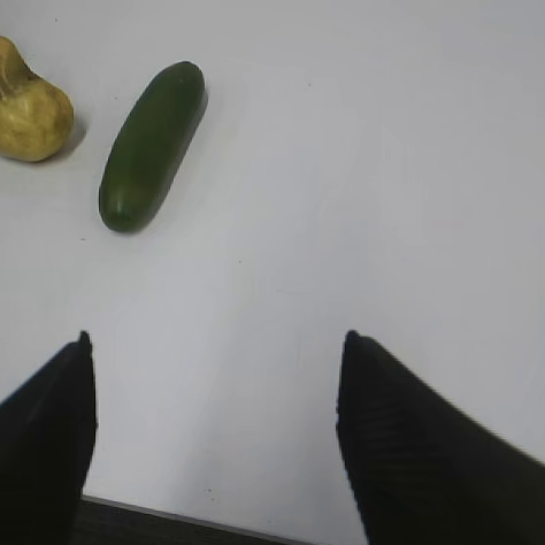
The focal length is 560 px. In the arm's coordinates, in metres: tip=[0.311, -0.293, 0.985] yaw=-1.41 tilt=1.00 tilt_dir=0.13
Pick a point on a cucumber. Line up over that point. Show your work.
Cucumber: at (150, 145)
Going straight down, the gripper lands at: (193, 523)
Gap right in the picture ≈ -0.034 m
Gap up in the picture ≈ 0.251 m
Picture right, in the arm's axes = (cos(yaw), sin(yaw)) = (cos(-1.41), sin(-1.41)) = (0.160, -0.987)
Picture up, in the arm's axes = (-sin(yaw), cos(yaw)) = (0.987, 0.160)
Move = gap right × picture right + gap up × picture up = -0.034 × (0.160, -0.987) + 0.251 × (0.987, 0.160) = (0.242, 0.074) m
New position = tip + move = (0.311, -0.293) + (0.242, 0.074) = (0.553, -0.219) m
Length of the move = √(0.242² + 0.074²) = 0.253 m
Lined up to begin with (within 0.02 m)? 0.253 ≥ 0.02, so no
